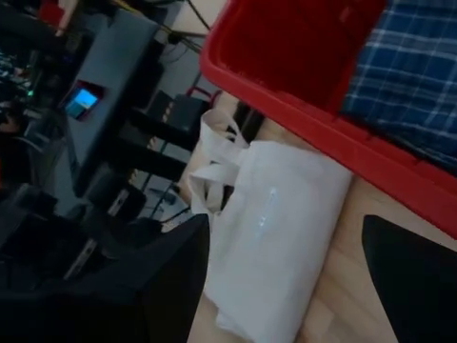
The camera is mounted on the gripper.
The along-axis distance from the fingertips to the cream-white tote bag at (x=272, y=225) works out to 319 mm.
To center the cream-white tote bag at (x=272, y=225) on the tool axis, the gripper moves 12 mm right and 186 mm down.
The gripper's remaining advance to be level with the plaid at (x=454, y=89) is 251 mm.
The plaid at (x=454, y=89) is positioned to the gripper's right.
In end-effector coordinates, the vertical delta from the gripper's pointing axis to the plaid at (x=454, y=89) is 23 mm up.
